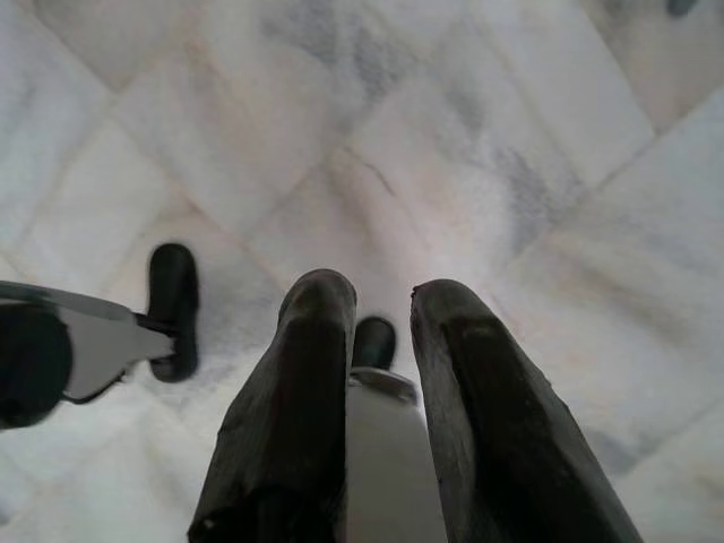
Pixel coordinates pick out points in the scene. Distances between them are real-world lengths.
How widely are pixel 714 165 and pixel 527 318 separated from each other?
323mm

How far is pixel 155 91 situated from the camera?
638mm

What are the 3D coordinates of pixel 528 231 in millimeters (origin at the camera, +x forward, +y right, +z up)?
(625, 228, 52)

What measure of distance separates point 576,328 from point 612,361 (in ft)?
0.224

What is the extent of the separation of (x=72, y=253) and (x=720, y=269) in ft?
2.970

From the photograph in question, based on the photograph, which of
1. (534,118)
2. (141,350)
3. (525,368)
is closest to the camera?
(525,368)

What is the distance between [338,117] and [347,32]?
0.116m

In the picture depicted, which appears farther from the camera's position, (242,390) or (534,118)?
(534,118)

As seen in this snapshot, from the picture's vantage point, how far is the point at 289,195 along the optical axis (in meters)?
0.636

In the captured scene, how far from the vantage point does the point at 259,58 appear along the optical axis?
0.630 meters

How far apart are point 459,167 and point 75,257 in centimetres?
56.1

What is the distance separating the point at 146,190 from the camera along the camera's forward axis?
64.5 centimetres

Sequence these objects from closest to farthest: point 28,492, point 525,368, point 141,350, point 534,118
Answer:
1. point 525,368
2. point 141,350
3. point 534,118
4. point 28,492

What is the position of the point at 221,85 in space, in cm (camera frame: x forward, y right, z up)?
(63.4, -19.8, 25.7)

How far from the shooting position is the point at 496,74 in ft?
2.023

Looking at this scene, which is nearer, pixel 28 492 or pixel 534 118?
pixel 534 118

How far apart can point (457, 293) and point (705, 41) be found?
29.26 inches

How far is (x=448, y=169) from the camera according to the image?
624 mm

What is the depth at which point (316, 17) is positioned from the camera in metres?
0.623

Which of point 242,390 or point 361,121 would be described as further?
point 361,121

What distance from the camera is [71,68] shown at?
64.3cm

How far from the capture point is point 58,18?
63.9 cm

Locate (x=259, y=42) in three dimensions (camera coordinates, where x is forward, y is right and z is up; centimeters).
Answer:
(62.9, -14.3, 31.4)
